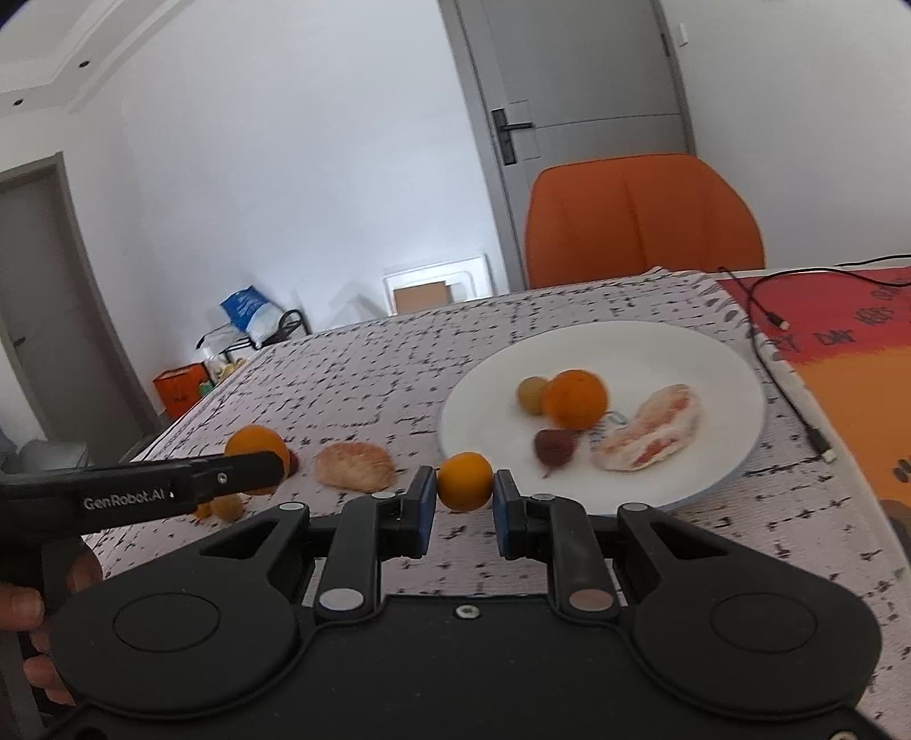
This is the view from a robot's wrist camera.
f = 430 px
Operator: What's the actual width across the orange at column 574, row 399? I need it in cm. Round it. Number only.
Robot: 4
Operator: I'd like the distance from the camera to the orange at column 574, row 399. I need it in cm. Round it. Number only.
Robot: 26
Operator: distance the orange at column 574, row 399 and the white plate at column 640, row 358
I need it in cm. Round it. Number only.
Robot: 8
